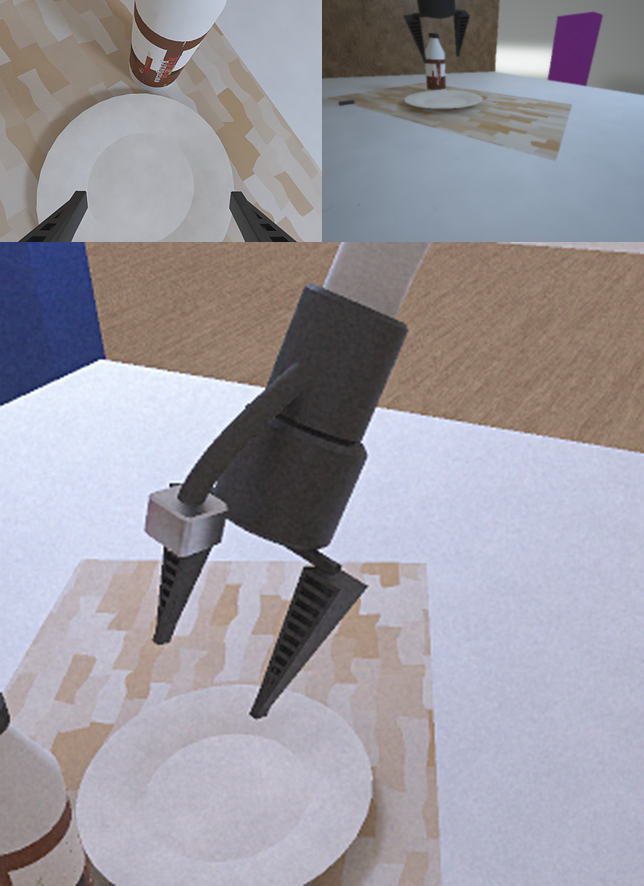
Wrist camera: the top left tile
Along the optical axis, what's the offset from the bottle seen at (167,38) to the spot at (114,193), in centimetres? roughly 7.2 centimetres
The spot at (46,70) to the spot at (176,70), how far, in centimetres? roughly 15.0 centimetres
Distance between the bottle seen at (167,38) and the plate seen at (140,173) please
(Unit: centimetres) roughly 14.5 centimetres
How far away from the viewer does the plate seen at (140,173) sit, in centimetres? roughly 22.4 centimetres
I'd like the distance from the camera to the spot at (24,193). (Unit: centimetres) roughly 20.2 centimetres
